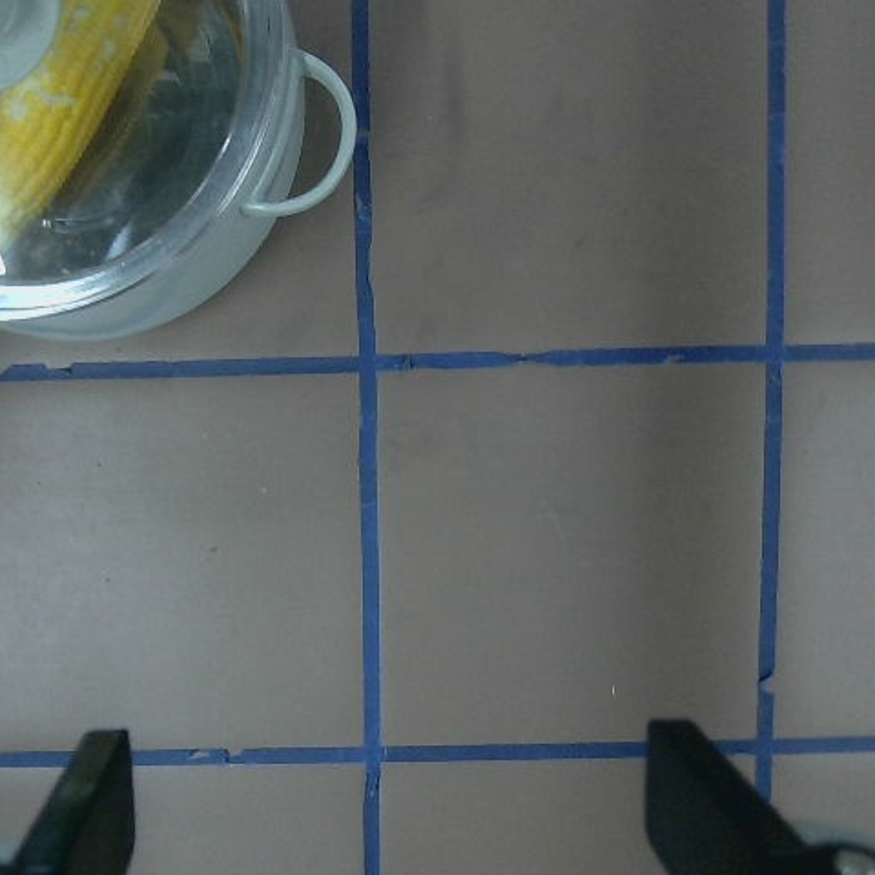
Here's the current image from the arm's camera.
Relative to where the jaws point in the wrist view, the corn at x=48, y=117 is 7 inches up.
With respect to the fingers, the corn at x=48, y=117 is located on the left.
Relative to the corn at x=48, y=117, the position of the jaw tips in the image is lower.
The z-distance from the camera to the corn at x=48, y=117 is 16 inches.
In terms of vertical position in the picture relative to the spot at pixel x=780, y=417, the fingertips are further down.
